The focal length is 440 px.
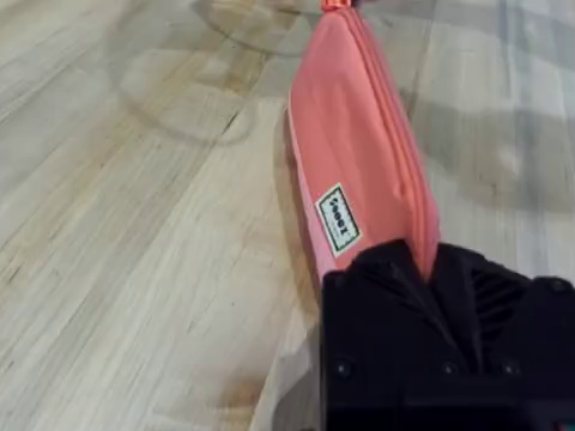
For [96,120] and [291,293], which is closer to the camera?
[291,293]

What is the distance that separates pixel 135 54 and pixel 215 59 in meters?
0.065

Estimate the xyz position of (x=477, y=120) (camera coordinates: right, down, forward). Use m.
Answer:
(0.172, -0.086, 0.386)

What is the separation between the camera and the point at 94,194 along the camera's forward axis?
0.282m

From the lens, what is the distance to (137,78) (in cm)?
35.7

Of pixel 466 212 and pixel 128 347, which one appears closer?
pixel 128 347

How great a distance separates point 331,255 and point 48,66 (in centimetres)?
28.3

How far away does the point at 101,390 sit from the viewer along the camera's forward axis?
21.2 centimetres

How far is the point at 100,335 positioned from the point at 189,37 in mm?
283

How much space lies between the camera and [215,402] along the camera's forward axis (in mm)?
214

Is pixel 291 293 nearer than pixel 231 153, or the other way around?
pixel 291 293

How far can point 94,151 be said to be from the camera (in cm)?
30.4

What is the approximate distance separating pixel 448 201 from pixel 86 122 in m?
0.268

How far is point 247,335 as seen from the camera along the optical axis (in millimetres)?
236

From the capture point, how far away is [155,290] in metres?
0.246

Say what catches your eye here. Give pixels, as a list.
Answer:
- bag (359, 156)

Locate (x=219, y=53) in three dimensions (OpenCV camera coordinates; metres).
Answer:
(-0.060, -0.144, 0.393)

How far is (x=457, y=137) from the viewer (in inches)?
14.40
